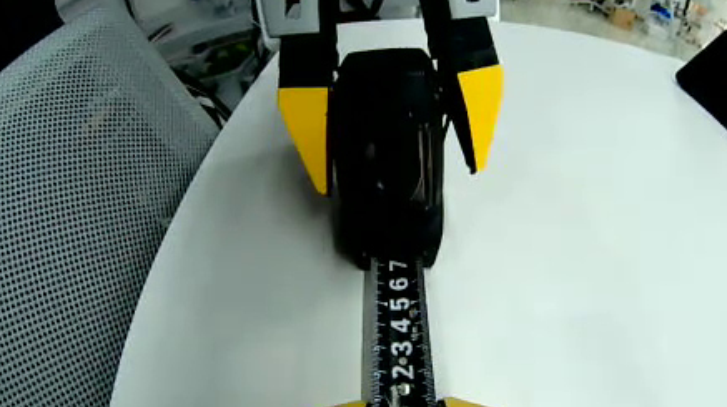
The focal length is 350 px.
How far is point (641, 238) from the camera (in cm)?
17.5
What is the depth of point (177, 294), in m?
0.158
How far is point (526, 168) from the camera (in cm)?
21.2
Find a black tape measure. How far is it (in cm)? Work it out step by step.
Pixel: (403, 369)
Opposite edges: (371, 346), (430, 346)
Span in the image = 430 - 371 = 59 px
Real span ≈ 2.3 cm
Depth = focal length · real span / span in the image = 350 · 2.3 / 59 = 13.6 cm
